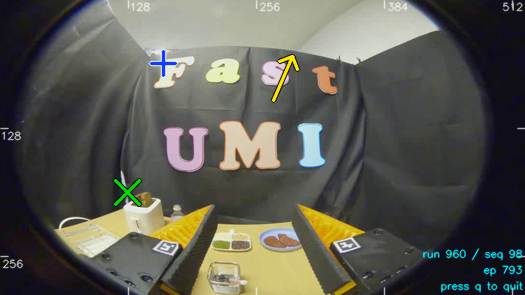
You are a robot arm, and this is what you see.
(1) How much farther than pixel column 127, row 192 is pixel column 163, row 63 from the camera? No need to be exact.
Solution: 158 millimeters.
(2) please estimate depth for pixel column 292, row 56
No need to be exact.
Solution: 1008 millimeters.
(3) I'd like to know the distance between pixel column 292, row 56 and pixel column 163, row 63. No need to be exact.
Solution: 1023 millimeters.
